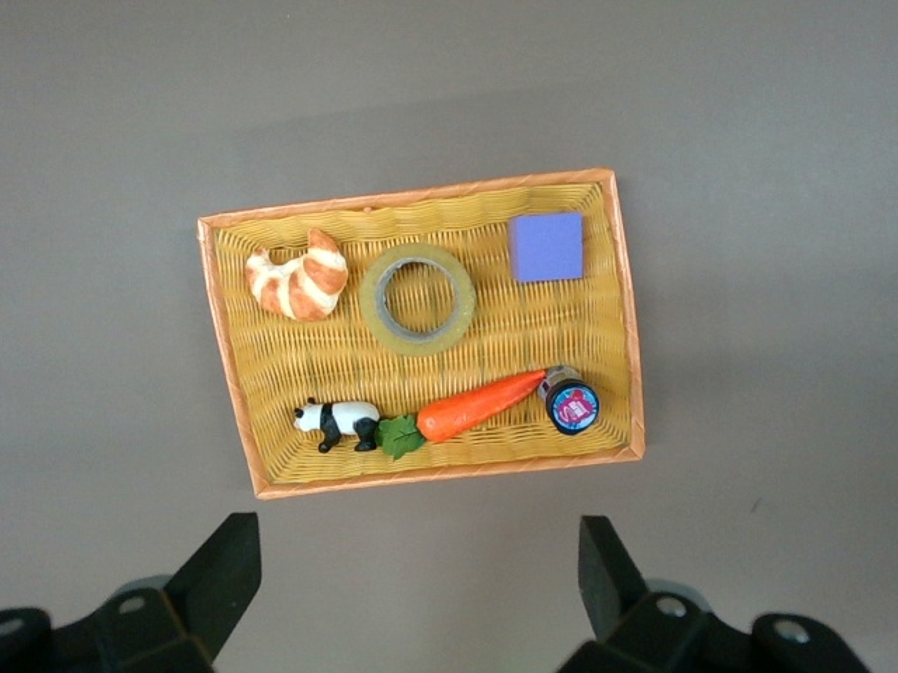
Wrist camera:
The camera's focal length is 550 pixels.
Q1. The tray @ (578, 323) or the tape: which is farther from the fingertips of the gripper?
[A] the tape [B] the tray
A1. B

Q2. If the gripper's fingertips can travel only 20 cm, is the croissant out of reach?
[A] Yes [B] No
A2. A

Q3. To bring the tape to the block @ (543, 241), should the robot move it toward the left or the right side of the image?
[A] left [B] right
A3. B

